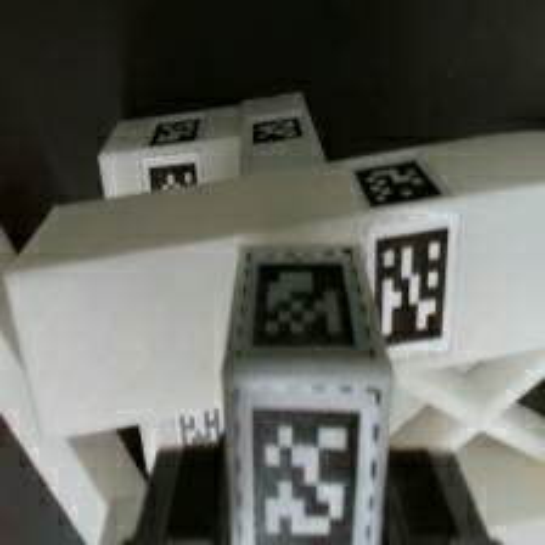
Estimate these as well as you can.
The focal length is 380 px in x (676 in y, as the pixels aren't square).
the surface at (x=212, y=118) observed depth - 17.6 cm.
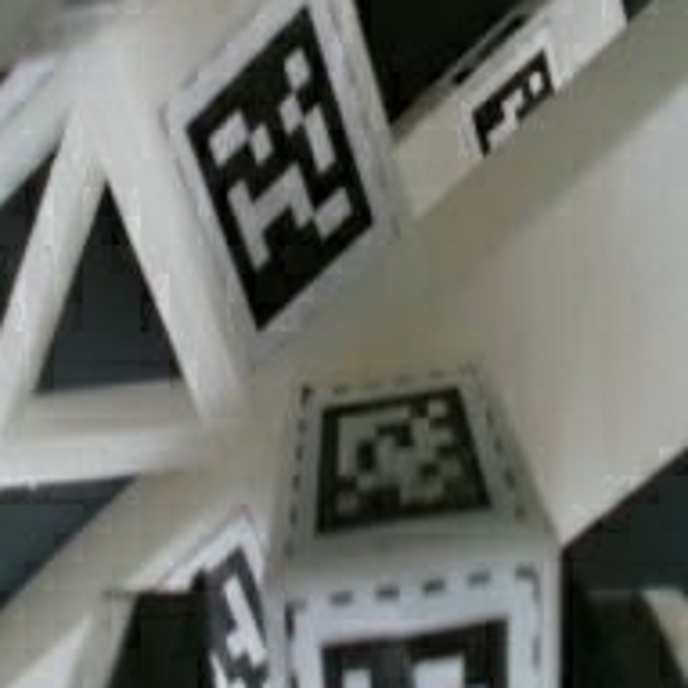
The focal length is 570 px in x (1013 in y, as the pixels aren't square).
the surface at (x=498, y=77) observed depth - 15.1 cm.
